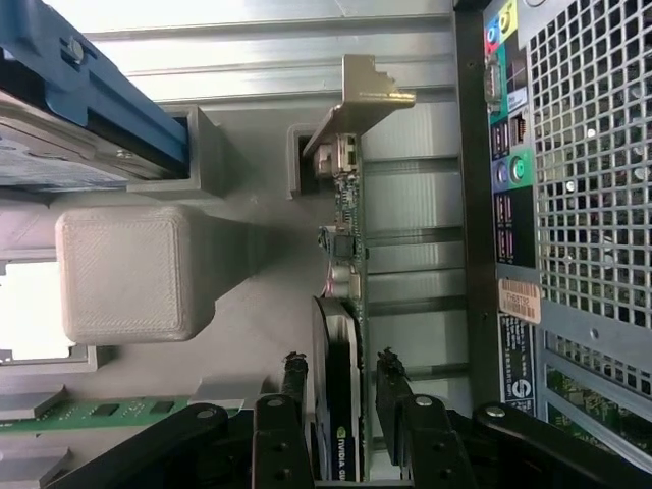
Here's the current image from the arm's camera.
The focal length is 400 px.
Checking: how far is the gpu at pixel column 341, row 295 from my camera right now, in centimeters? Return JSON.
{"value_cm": 15.4}

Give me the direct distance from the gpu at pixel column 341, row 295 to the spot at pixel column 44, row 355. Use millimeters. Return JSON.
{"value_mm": 161}

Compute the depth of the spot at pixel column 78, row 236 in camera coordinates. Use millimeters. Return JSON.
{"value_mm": 78}

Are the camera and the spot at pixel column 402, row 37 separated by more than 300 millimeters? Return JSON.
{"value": false}

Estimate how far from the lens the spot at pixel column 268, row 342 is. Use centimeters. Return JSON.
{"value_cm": 22.3}

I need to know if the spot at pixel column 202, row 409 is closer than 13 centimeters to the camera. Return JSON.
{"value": true}

